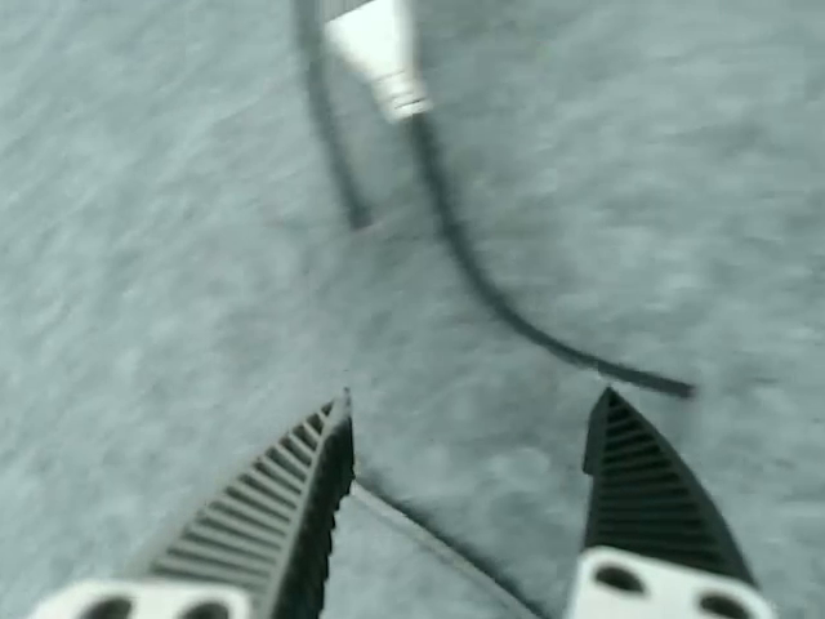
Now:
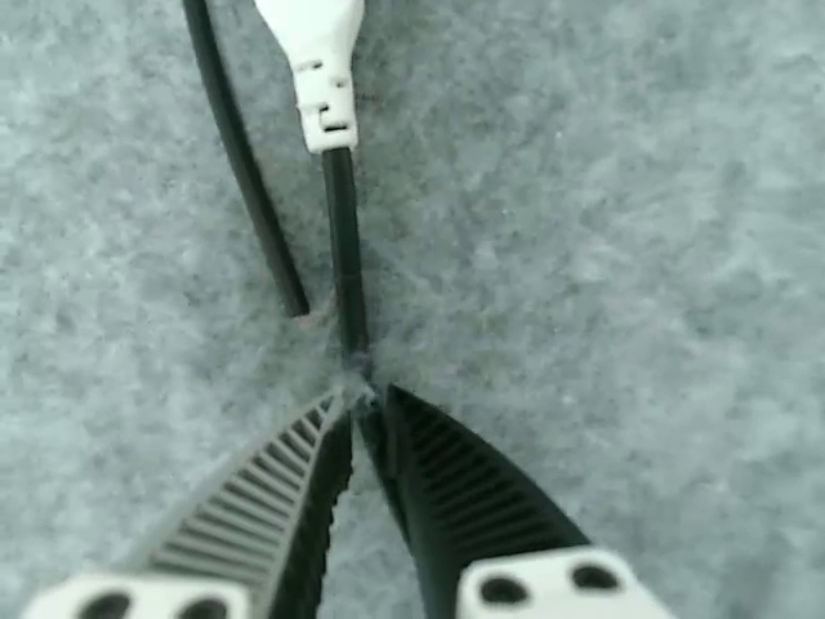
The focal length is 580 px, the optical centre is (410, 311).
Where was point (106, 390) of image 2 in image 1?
[250, 283]
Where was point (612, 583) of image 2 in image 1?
on the gripper
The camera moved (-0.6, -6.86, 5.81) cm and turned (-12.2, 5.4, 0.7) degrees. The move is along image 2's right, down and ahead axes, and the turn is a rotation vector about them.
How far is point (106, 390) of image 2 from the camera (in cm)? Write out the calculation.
Same point in image 1: (250, 283)
Lens distortion: small
Corrected for the turn = (250, 283) rotated by (12.2, -5.4, -0.7) degrees = (181, 155)
Shift in y = 155 - 390 = -235 px
Pixels from centre = 155 - 311 = -156 px
Depth = (focal length · move down - pixels from centre · move ahead) / shift = (580 · (-6.86) - (-156) · 5.81) / (-235) = (-3978.8 - (-906.36)) / (-235) = -3072.44 / (-235) = 13.1 cm
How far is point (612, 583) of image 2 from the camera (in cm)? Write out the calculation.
Same point in image 1: it moves with the camera, so can't triangulate
Estimated depth ≈ 7.4 cm
